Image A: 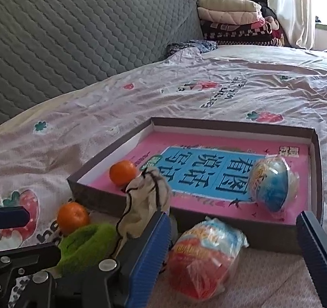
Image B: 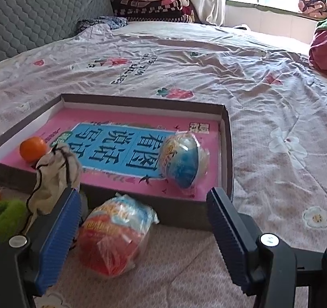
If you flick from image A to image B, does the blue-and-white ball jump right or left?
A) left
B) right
A
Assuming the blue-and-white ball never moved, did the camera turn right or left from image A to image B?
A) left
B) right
B
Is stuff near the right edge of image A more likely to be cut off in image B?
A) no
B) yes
A
